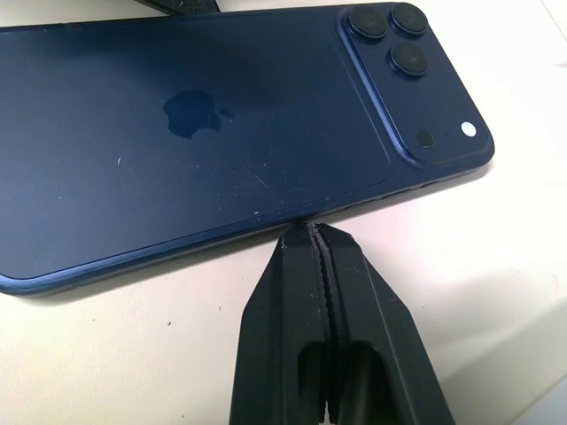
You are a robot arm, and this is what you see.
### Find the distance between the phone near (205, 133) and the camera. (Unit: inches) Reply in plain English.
The phone near (205, 133) lies at roughly 3.9 inches from the camera.

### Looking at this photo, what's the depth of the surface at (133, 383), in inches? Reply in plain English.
In camera coordinates, the surface at (133, 383) has a depth of 3.4 inches.

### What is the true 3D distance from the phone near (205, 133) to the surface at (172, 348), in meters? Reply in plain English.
The phone near (205, 133) and the surface at (172, 348) are 0.059 meters apart.

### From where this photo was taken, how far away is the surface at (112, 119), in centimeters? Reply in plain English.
Seen from the camera, the surface at (112, 119) lies at a depth of 9.7 centimeters.

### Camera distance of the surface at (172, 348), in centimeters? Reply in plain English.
The camera is separated from the surface at (172, 348) by 9.0 centimeters.

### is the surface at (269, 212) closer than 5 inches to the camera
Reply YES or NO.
YES

